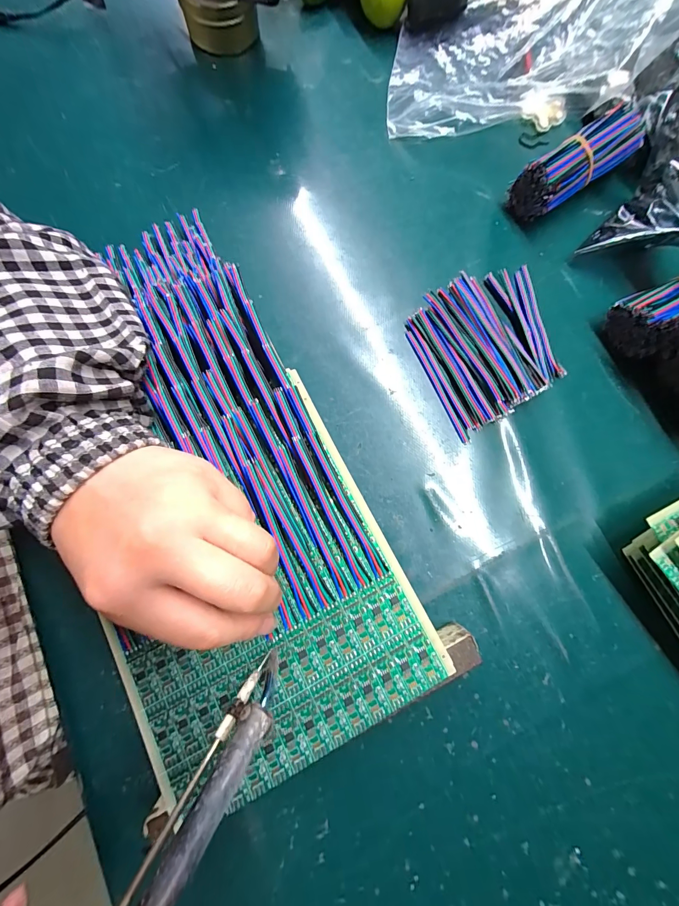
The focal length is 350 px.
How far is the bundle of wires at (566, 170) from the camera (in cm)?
28.0
